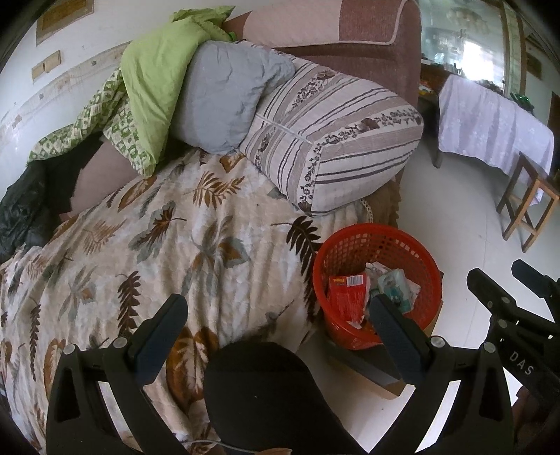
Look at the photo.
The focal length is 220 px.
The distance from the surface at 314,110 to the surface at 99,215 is 66.2 centimeters.
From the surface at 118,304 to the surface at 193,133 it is 54.8 centimeters.
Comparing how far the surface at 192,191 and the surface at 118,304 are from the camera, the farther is the surface at 192,191.
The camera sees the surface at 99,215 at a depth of 48.8 centimeters.
